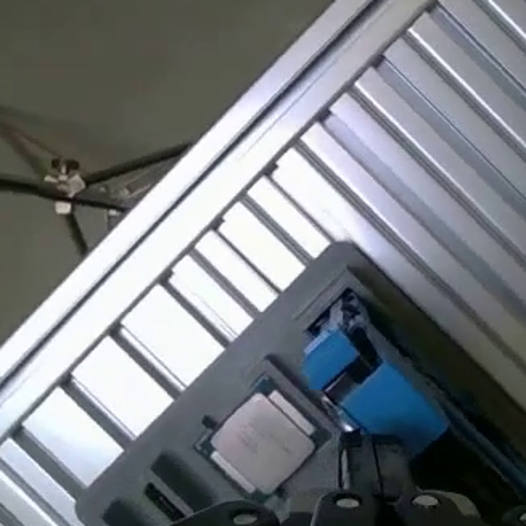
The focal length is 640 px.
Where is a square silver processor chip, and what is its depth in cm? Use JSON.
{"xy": [259, 438], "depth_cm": 32.2}
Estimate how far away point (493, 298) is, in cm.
33.6
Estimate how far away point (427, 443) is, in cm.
18.1
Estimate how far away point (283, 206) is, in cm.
33.8
